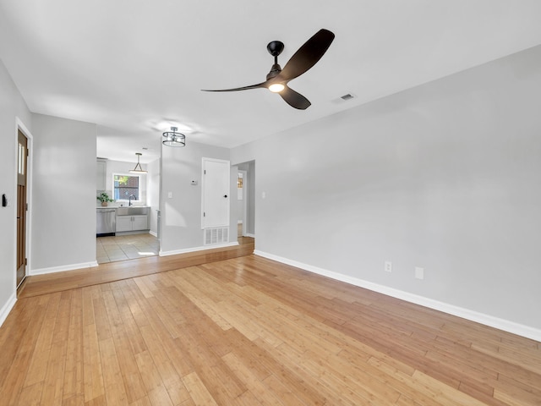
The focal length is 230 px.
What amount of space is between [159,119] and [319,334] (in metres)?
3.80

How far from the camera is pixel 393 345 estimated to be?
188 cm

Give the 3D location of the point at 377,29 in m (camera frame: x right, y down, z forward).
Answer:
(0.83, -1.34, 1.75)

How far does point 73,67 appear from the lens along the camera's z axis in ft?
7.38

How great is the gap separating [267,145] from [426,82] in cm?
278

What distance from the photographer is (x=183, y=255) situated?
476cm

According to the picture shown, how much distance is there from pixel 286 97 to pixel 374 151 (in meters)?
1.53

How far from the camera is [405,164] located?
2713mm

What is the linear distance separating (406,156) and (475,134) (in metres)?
0.63

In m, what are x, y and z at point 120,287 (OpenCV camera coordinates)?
(-2.00, 1.12, 3.01)

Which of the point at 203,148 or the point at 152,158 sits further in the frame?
the point at 152,158

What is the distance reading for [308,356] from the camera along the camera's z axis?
5.69 feet

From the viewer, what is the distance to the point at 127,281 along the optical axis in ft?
10.6

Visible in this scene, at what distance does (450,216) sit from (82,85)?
14.2 feet

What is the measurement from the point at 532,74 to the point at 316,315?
9.64 ft

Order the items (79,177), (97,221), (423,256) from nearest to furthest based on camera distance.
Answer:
(423,256) < (79,177) < (97,221)

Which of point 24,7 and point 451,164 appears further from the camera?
point 451,164

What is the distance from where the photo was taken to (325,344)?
1.88 meters

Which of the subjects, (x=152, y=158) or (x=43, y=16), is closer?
(x=43, y=16)

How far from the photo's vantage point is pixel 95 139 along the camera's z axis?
3912 mm

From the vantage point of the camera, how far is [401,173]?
9.00ft

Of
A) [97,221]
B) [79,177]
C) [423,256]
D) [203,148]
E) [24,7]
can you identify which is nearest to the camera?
[24,7]

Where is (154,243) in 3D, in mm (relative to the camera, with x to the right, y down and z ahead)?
(-3039, 1050, 5918)
